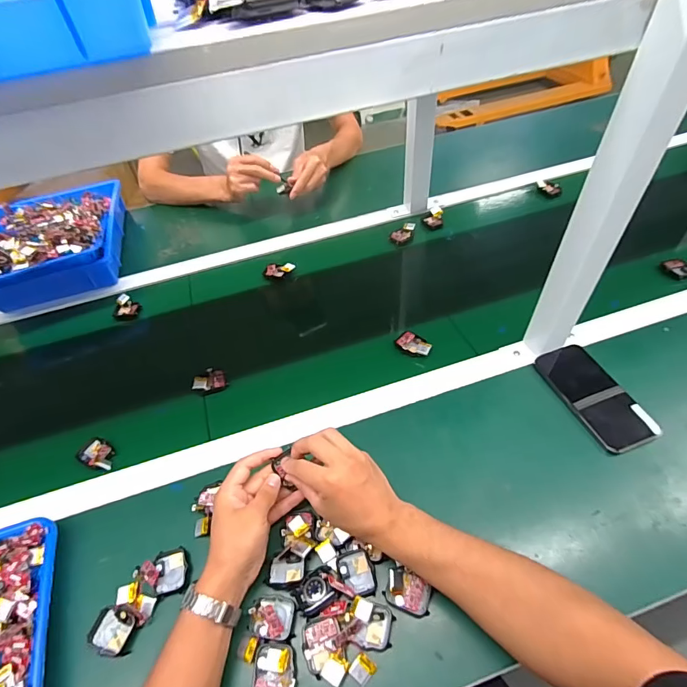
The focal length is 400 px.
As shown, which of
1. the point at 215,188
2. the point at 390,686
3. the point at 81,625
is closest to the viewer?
the point at 390,686

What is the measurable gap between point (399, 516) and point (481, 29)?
41.2 centimetres

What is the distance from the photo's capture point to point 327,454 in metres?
0.397

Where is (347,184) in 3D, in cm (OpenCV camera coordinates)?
(0.9, -38.8, 100.8)

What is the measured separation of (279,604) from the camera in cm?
39.7

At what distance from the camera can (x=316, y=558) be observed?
0.427m

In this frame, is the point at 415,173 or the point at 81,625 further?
the point at 415,173

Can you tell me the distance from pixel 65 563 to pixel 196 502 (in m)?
0.149

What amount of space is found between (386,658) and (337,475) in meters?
0.179

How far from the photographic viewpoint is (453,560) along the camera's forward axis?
0.362 m

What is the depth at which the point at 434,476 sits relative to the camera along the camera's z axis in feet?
1.621

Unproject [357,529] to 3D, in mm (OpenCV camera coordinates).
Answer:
(14, 185, 388)

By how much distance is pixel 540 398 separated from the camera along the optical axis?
53.5 centimetres

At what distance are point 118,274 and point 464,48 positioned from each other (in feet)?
2.373

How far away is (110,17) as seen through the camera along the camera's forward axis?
0.226 m

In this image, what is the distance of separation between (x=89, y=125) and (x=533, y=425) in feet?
1.767

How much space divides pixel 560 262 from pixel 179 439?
1.768 feet

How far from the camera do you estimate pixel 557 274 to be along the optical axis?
49.7cm

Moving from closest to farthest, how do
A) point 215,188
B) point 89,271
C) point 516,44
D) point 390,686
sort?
point 516,44 < point 390,686 < point 89,271 < point 215,188

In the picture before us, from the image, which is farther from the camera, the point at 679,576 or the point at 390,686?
the point at 679,576

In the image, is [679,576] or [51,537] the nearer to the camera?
[679,576]

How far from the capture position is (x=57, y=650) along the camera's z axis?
0.374m

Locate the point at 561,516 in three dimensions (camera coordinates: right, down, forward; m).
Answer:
(0.243, 0.193, 0.439)
